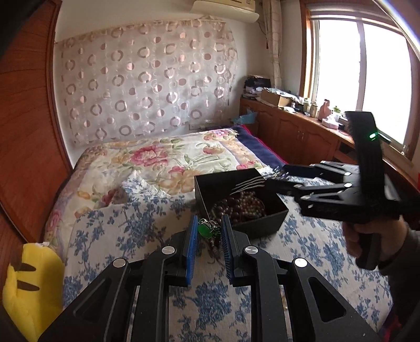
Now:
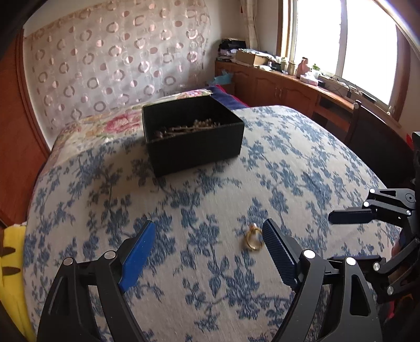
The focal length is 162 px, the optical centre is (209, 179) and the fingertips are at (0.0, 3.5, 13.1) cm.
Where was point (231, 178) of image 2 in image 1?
[272, 254]
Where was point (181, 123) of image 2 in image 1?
[228, 194]
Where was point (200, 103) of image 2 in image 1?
[246, 176]
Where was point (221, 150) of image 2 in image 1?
[265, 229]
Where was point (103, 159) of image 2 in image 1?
[153, 219]
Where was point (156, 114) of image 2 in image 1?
[207, 183]
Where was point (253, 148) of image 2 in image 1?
[288, 223]
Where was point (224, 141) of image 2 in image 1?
[269, 223]
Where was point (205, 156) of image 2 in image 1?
[253, 234]
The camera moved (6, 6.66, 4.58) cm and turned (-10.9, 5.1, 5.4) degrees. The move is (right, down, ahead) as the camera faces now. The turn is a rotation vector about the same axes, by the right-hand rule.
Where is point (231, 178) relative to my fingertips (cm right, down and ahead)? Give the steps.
In image 1: (272, 254)
Lens distortion: too large to triangulate
Depth: about 20.9 cm
Right of the camera = (x - centre x) * depth / focal length = (231 - 209) * 20.9 / 162 = 2.8 cm
Down from the camera = (y - centre y) * depth / focal length = (178 - 179) * 20.9 / 162 = -0.1 cm
From the fingertips = (right, down, depth) - fingertips = (2.8, -0.1, 20.9) - (0.0, 3.5, 13.1) = (2.8, -3.6, 7.8) cm
Would closing now pinch that exact spot? no
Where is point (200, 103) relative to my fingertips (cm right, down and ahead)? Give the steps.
In image 1: (246, 176)
Lens distortion: too large to triangulate
Depth: about 27.7 cm
Right of the camera: about -1.7 cm
Down from the camera: about -14.0 cm
From the fingertips = (right, down, depth) - fingertips = (-1.7, -14.0, 27.7) - (0.0, 3.5, 13.1) = (-1.7, -17.5, 14.6) cm
Would closing now pinch that exact spot? no
